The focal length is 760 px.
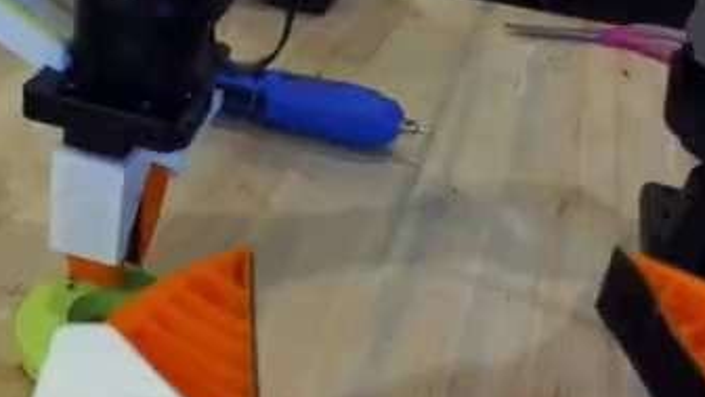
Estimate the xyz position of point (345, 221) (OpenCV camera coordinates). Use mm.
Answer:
(-6, 16, 512)

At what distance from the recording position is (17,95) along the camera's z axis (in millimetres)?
595

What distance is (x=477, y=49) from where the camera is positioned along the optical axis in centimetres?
81.9

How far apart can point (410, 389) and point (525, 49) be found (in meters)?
0.533

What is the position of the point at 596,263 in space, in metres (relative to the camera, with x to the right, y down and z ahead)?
(0.154, 0.042, 0.513)

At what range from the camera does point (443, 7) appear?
3.018 ft

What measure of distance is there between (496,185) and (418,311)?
170 mm

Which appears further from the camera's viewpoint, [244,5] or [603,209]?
[244,5]

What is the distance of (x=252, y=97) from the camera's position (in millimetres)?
590

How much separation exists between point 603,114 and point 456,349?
0.370 m

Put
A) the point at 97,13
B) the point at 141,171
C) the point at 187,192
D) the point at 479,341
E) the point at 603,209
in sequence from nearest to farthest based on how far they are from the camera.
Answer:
the point at 97,13 → the point at 141,171 → the point at 479,341 → the point at 187,192 → the point at 603,209

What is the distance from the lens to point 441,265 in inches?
19.17

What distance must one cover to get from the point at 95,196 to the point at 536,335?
26.1 cm

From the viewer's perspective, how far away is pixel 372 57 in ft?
2.511

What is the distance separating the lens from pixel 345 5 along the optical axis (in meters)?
0.884

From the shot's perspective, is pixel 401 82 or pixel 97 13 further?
pixel 401 82

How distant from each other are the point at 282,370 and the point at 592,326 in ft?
0.612

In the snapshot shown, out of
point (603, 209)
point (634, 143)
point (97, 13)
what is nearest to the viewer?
point (97, 13)

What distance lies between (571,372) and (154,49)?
0.276 m

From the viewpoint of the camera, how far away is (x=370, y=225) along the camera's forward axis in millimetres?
512

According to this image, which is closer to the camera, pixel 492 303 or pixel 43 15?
pixel 43 15

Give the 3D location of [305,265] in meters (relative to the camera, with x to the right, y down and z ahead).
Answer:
(-0.029, 0.041, 0.465)

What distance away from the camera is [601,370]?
426 millimetres
